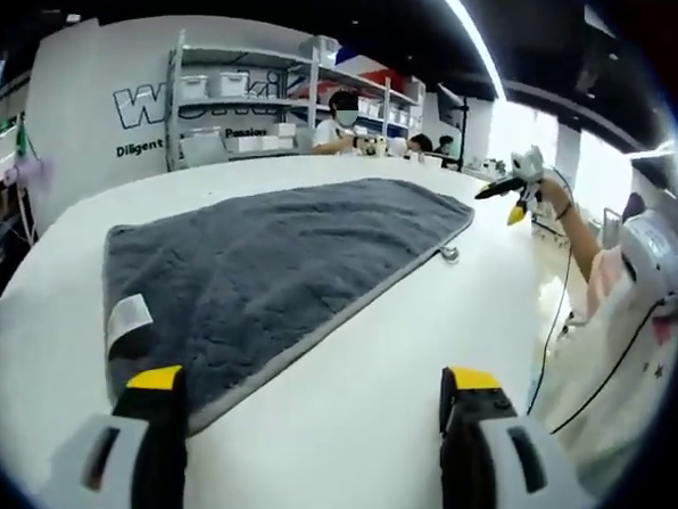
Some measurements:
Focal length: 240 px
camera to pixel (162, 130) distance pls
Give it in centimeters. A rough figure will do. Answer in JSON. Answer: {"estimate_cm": 166}
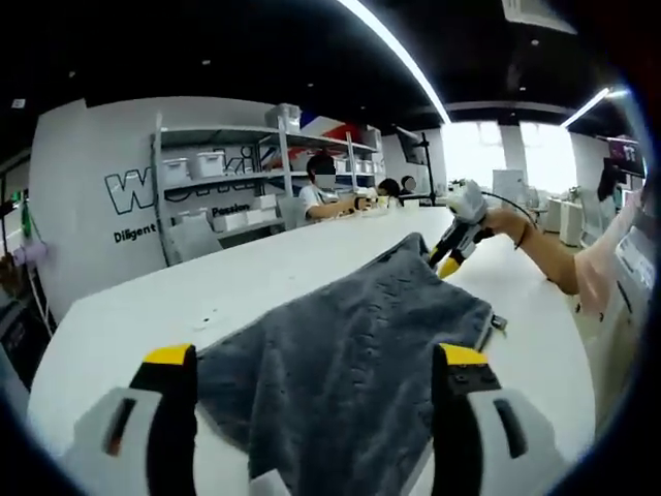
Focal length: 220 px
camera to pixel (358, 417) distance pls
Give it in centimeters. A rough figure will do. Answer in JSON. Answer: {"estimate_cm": 15}
